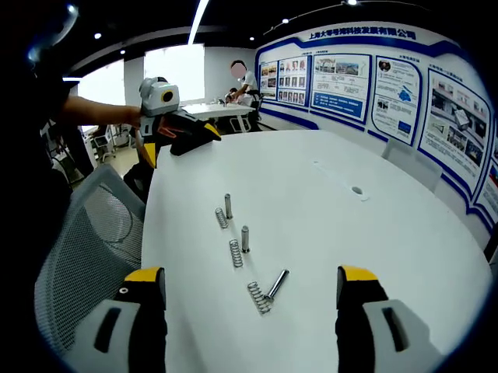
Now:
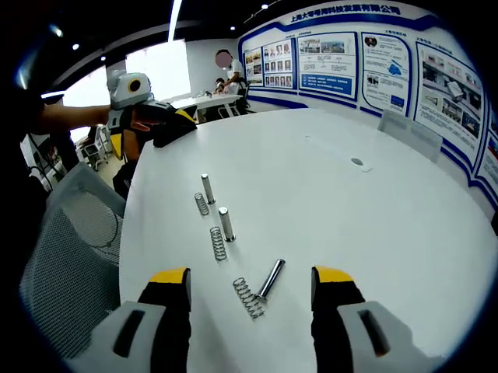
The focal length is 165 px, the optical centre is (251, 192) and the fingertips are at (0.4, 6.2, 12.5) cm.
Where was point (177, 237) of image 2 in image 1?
[198, 245]
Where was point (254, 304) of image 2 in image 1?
[263, 302]
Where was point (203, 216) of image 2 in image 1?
[222, 229]
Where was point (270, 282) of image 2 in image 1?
[276, 286]
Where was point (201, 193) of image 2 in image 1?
[221, 208]
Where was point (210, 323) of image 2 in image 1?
[225, 318]
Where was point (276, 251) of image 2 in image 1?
[282, 262]
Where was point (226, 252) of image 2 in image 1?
[242, 261]
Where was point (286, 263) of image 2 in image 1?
[289, 273]
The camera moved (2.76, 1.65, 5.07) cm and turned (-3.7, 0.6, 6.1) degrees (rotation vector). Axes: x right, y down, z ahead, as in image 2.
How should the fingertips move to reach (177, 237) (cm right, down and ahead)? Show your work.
In image 1: (198, 245)
Lens distortion: too large to triangulate
Depth ≈ 23.4 cm
Right of the camera ≈ -11.8 cm
Down from the camera ≈ 7.1 cm
Offset = (right, down, depth) − fingertips = (-11.8, 7.1, 23.4) − (0.4, 6.2, 12.5) = (-12.2, 0.9, 10.9) cm
Between the fingers? no
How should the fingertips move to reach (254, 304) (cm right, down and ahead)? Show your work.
In image 1: (263, 302)
Lens distortion: too large to triangulate
Depth ≈ 15.4 cm
Right of the camera ≈ 0.3 cm
Down from the camera ≈ 12.6 cm
Offset = (right, down, depth) − fingertips = (0.3, 12.6, 15.4) − (0.4, 6.2, 12.5) = (-0.1, 6.4, 2.9) cm
Between the fingers? no
